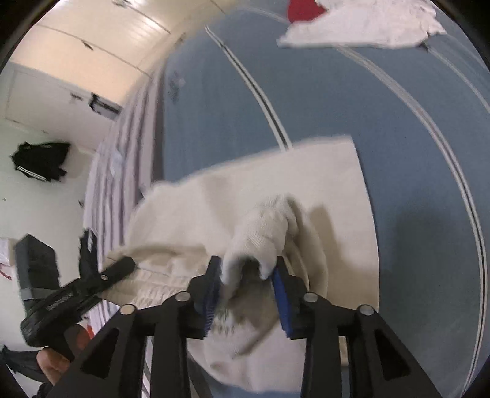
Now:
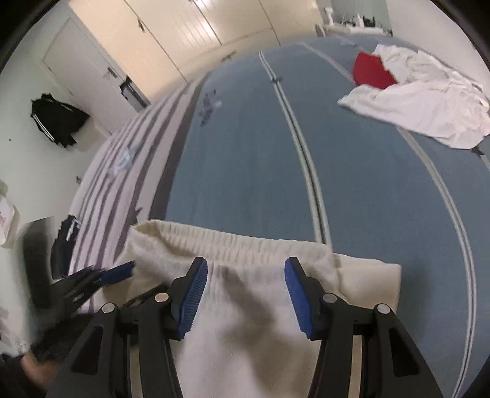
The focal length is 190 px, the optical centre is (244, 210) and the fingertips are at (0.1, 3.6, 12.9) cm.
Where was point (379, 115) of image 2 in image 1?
[315, 42]
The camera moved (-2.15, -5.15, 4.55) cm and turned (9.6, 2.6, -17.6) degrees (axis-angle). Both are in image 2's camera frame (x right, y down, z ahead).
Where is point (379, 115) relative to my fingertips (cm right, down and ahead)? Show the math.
Match in image 1: (315, 42)
Lens distortion: large, but it mostly cancels out here
Without the rotation = (315, 42) rotated by (-9.6, -2.6, 17.6) degrees = (335, 117)
Disparity in x = 335 - 379 = -44 px
Pixels from centre = 335 - 244 = 91 px
Depth = (focal length * move right - pixels from centre * move ahead) / disparity = (190 * (-2.15) - 91 * 4.55) / (-44) = (-408.5 - 414.05) / (-44) = -822.55 / (-44) = 18.7 cm
Right of the camera ≈ 18.5 cm
Down from the camera ≈ -13.0 cm
From the fingertips = (right, down, depth) - fingertips = (18.5, -13.0, 18.7) - (0.1, 3.6, 12.9) = (18.4, -16.6, 5.8) cm
Between the fingers? no
